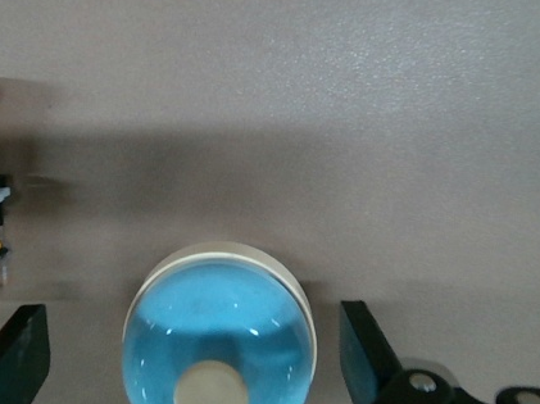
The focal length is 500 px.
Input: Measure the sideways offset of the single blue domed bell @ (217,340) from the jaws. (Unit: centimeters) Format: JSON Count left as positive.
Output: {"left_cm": -0.8}
